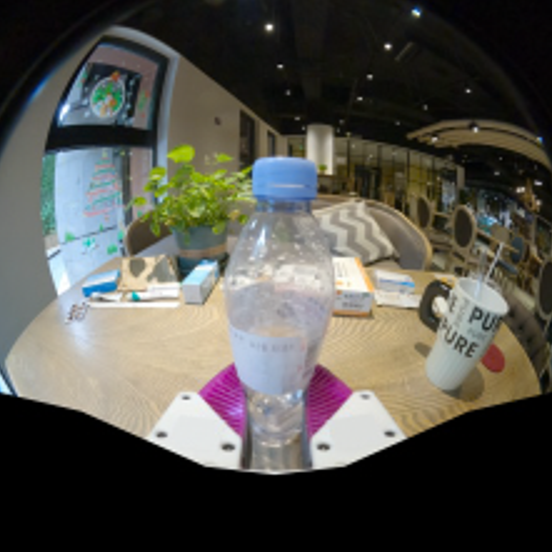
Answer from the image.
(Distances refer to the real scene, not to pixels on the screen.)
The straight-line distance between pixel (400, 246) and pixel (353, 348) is 3.7 feet.
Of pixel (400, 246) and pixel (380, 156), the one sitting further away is pixel (380, 156).
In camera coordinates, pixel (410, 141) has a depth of 13.9 feet.
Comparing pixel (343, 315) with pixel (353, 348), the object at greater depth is pixel (343, 315).
